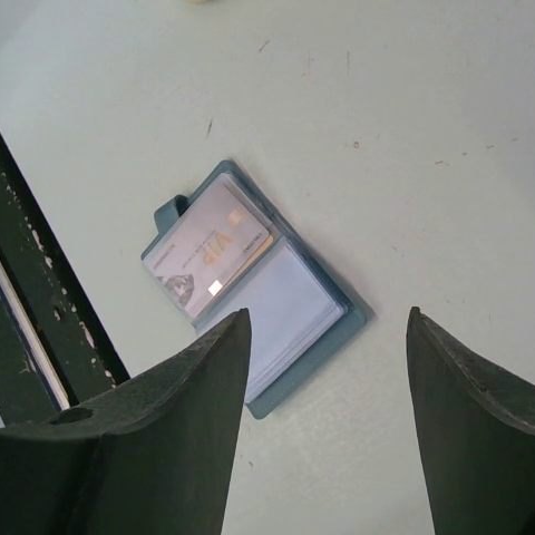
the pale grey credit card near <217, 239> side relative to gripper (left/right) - Left.
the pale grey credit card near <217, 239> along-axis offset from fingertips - 5.8 inches.
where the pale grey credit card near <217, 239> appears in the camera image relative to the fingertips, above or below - Above.
